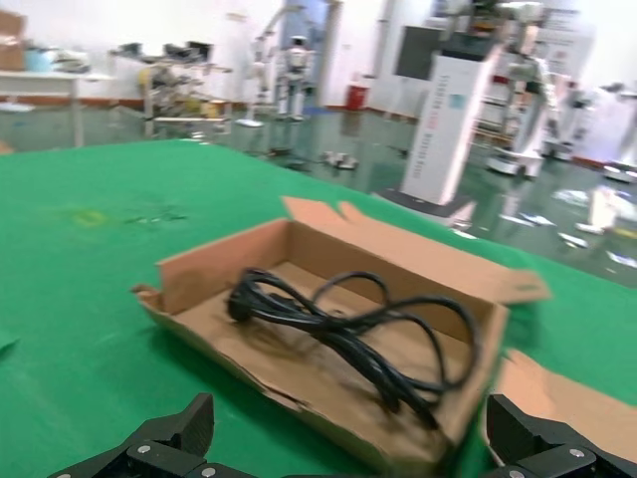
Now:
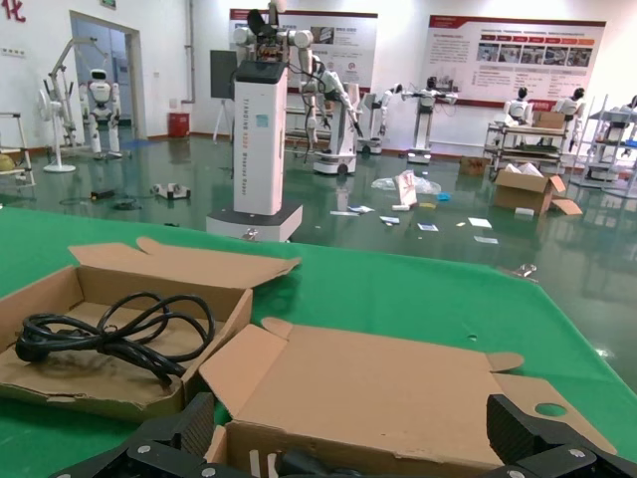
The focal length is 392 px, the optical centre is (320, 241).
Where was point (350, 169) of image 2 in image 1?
[531, 173]
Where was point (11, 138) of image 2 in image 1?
[219, 91]
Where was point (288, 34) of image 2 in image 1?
[510, 6]
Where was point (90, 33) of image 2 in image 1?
[300, 1]
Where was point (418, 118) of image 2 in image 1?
[632, 125]
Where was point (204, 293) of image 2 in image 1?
[435, 292]
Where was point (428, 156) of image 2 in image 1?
[632, 174]
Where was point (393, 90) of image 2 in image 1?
[606, 88]
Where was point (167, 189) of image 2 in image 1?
[336, 158]
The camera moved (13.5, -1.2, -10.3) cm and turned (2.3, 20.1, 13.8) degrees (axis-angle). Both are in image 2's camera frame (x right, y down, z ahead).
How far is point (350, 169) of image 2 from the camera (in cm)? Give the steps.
Match in image 1: (531, 173)
Lens distortion: small
Without the rotation = (531, 173) rotated by (-2.3, -20.1, -13.8) degrees = (359, 168)
Parallax in x = 359 - 350 = 9 px, too small to triangulate
Estimated depth ~ 584.2 cm
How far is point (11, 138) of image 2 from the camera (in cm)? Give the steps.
Match in image 1: (219, 91)
Lens distortion: small
Without the rotation = (219, 91) rotated by (-2.3, -20.1, -13.8) degrees = (14, 134)
Parallax in y = 134 - 138 = -4 px, too small to triangulate
Estimated depth ~ 433.2 cm
